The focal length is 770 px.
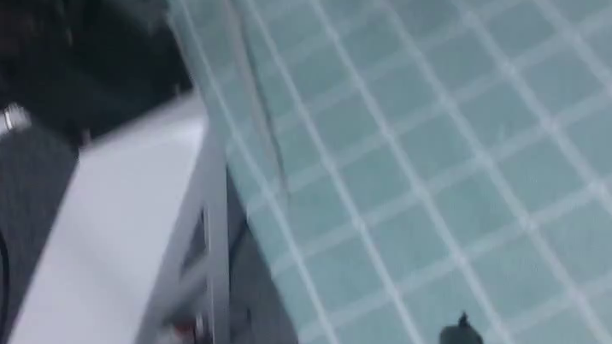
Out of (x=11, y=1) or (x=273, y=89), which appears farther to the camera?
(x=273, y=89)

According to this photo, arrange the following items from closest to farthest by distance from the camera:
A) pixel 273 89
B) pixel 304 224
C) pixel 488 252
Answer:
pixel 488 252 → pixel 304 224 → pixel 273 89

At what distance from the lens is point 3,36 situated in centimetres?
42.2

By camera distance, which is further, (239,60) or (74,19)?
(239,60)

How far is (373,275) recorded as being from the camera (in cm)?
42.5

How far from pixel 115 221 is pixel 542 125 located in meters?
0.298

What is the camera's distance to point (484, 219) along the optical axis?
413mm

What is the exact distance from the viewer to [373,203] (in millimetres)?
449

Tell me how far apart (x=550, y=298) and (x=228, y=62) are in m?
0.290

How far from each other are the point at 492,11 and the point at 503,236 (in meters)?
0.158

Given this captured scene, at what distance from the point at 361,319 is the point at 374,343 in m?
0.016

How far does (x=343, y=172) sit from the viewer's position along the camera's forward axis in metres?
0.470

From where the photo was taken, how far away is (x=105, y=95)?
482 millimetres

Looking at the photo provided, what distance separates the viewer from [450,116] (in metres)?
0.457

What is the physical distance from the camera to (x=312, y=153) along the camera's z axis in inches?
19.18

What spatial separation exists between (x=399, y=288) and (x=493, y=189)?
75 millimetres

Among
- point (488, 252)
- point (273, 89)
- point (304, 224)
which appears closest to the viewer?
point (488, 252)

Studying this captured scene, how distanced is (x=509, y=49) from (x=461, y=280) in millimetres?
151

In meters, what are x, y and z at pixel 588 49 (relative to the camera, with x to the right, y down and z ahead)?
(0.163, -0.071, 0.440)

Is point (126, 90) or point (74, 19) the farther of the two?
point (126, 90)

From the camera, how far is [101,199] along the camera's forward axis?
56.9cm

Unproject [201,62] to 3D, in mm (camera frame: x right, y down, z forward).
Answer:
(-75, -79, 571)

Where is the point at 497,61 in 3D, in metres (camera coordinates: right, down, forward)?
(0.116, -0.067, 0.463)
